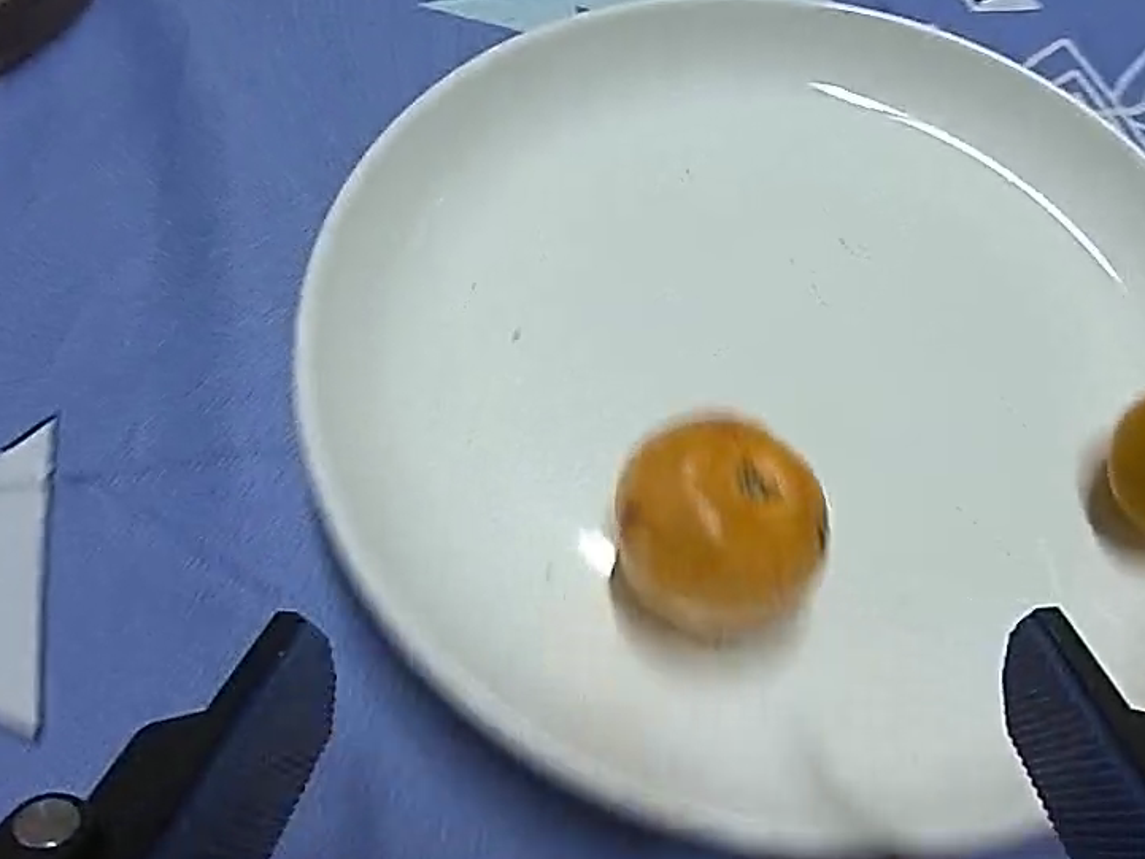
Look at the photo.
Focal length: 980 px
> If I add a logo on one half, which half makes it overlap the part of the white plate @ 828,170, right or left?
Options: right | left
right
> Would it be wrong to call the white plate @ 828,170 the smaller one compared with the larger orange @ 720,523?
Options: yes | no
yes
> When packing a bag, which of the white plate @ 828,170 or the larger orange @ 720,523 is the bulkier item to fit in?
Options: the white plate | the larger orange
the white plate
